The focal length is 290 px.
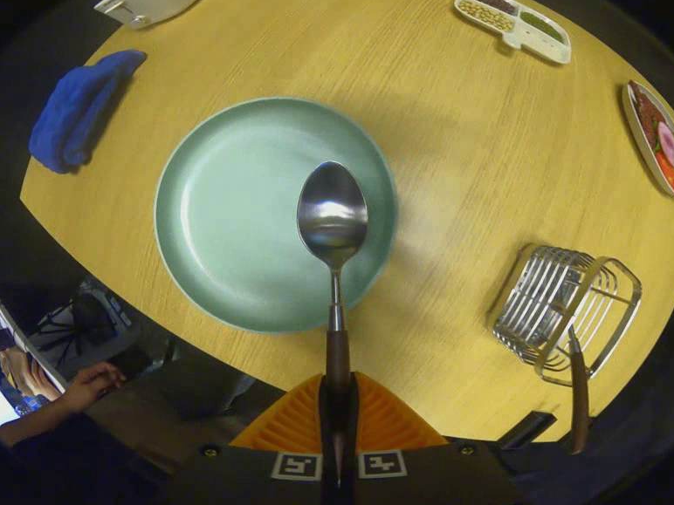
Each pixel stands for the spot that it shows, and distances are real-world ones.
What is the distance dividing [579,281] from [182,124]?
376mm

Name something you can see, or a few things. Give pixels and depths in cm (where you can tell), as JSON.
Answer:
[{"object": "spoon", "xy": [333, 217], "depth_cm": 15.8}, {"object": "dark-handled utensil", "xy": [577, 394]}, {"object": "green plate", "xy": [212, 218], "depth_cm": 24.2}, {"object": "wire cutlery holder", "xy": [562, 306]}]

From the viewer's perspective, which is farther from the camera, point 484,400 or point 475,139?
point 484,400

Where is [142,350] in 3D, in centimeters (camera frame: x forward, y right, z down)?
(107.7, -94.5, 52.7)

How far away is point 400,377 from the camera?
25.6 centimetres

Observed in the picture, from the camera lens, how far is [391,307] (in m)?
0.246

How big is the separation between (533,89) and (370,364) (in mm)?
371

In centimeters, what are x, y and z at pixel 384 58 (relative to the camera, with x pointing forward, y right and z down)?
(21.2, 4.4, -21.6)

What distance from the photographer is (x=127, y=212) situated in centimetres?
25.9

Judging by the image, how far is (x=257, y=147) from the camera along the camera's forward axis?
8.98 inches

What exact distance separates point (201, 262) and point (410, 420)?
0.230 metres

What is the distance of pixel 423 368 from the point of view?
25.2 cm

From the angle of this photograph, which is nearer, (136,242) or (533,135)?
(533,135)

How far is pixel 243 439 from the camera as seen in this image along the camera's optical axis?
0.247 ft

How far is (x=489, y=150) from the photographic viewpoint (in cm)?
21.6

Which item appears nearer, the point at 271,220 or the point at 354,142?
the point at 354,142

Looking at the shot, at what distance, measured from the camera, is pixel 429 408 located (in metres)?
0.259

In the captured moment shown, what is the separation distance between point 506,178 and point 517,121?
0.072m
